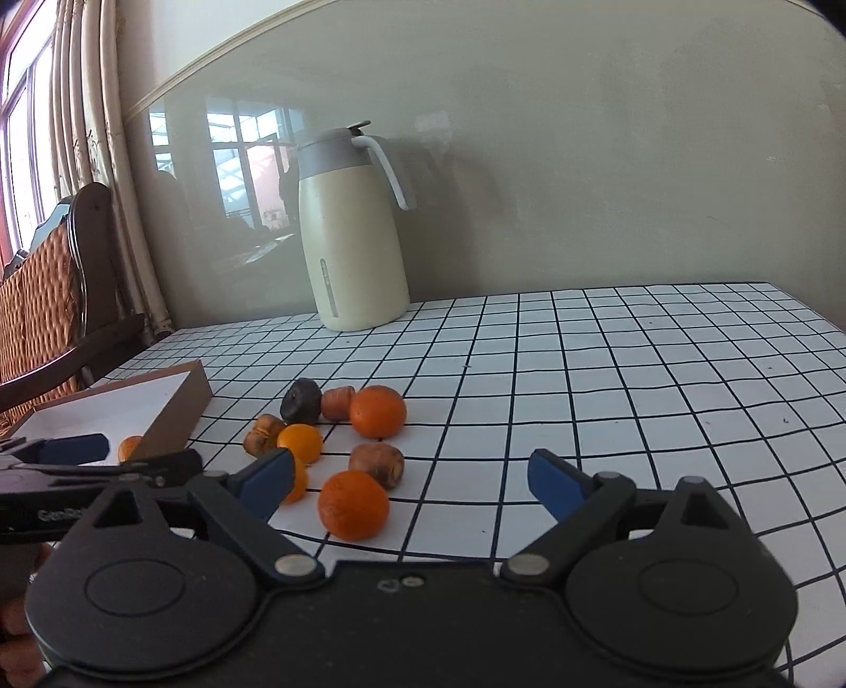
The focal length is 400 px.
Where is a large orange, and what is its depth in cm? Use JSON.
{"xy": [377, 409], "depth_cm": 28.3}
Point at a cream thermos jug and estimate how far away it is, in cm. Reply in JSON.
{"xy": [350, 244], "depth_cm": 48.4}
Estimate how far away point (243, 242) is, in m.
0.678
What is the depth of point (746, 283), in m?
0.440
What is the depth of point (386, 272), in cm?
51.4
